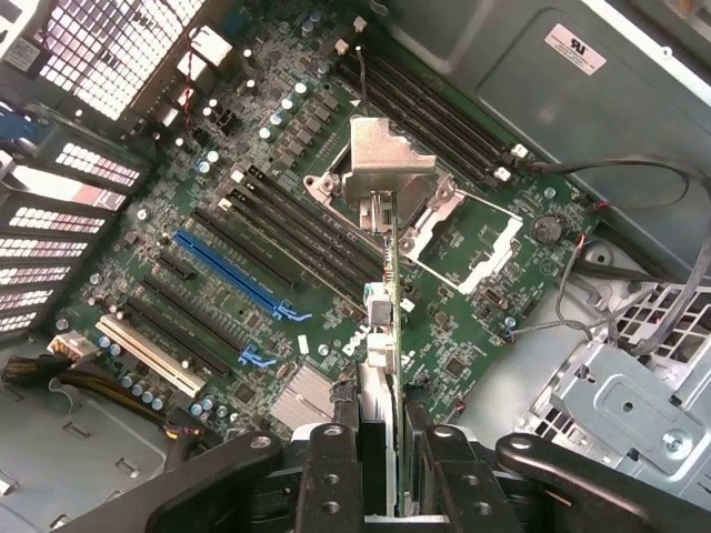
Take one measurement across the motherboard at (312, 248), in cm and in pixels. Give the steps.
Actual size ≈ 28.6 cm
Opposite edges: (165, 154), (491, 363)
Size in pixels = √((491 − 165)² + (363 − 154)²) = 387 px
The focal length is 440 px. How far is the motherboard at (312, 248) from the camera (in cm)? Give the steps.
Depth = focal length × actual size ÷ size in pixels = 440 × 28.6 ÷ 387 = 32.5 cm
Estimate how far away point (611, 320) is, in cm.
33.4
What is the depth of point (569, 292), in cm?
34.6
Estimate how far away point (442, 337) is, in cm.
32.7
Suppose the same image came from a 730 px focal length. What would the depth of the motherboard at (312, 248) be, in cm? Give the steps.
Depth = focal length × actual size ÷ size in pixels = 730 × 28.6 ÷ 387 = 53.9 cm
